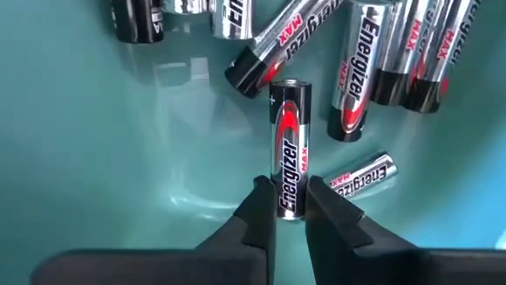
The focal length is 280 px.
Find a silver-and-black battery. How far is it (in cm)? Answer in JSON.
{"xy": [290, 141], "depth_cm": 9.6}
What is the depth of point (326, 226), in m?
0.076
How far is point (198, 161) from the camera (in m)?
0.126
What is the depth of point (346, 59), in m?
0.095
